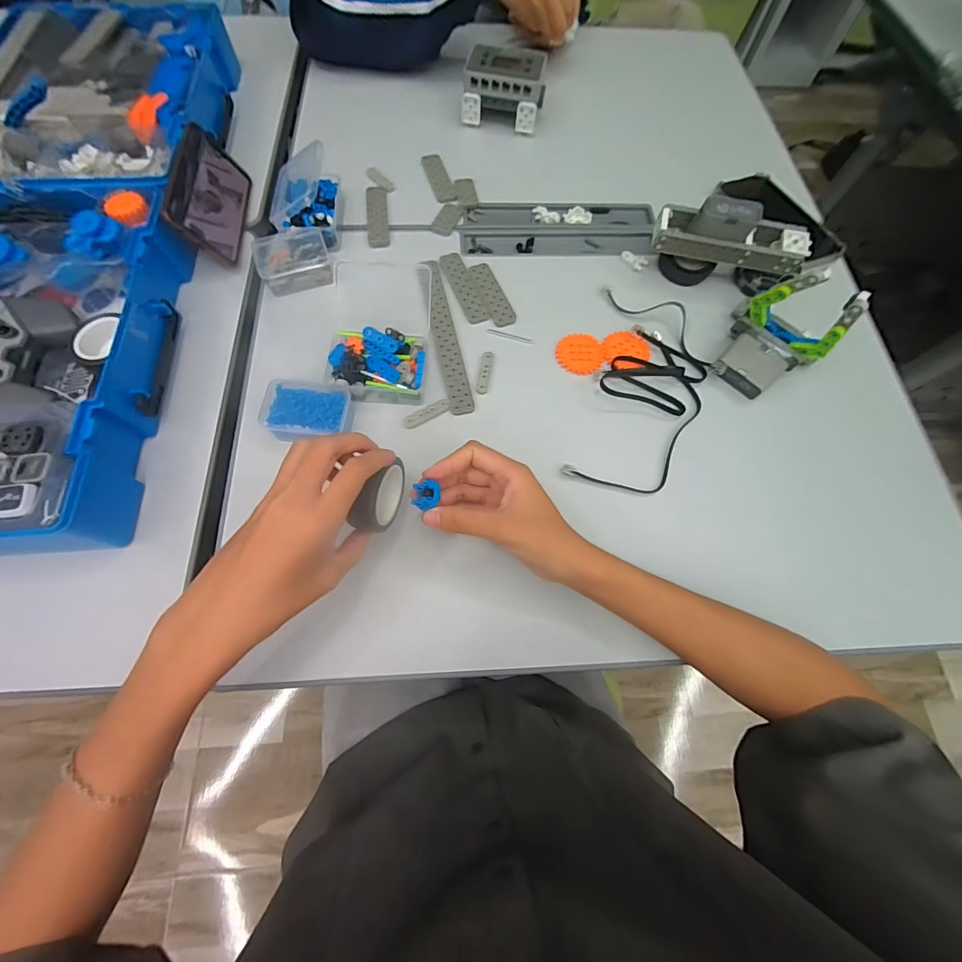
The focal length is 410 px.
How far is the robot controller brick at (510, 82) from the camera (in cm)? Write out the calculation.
Edge pixels: (463, 77), (543, 77)
True size ~ 10.9 cm
Apparent size = 543 - 463 = 80 px
Distance = focal length * true size / apparent size = 410 * 10.9 / 80 = 55.9 cm
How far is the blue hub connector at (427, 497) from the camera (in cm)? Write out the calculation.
Edge pixels: (426, 478), (426, 511)
True size ~ 2.5 cm
Apparent size = 511 - 478 = 33 px
Distance = focal length * true size / apparent size = 410 * 2.5 / 33 = 31.1 cm
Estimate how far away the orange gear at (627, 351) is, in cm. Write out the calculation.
Edge pixels: (601, 350), (650, 350)
True size ~ 5.3 cm
Apparent size = 650 - 601 = 49 px
Distance = focal length * true size / apparent size = 410 * 5.3 / 49 = 44.3 cm
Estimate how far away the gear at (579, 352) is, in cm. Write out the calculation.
Edge pixels: (555, 355), (603, 355)
True size ~ 5.2 cm
Apparent size = 603 - 555 = 48 px
Distance = focal length * true size / apparent size = 410 * 5.2 / 48 = 44.4 cm
